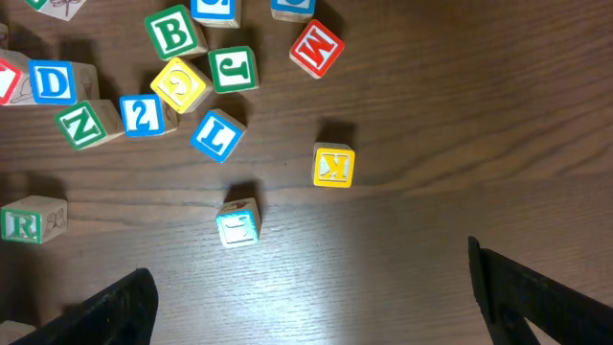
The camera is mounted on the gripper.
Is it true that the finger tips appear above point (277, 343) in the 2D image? yes
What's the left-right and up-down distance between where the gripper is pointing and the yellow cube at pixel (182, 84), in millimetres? left by 89; up by 35
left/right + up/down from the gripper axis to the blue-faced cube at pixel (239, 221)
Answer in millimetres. left by 52; down by 71
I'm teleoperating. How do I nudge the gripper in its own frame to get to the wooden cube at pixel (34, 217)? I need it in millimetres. left by 214; down by 64; forward by 134
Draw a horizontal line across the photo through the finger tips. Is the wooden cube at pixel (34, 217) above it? yes
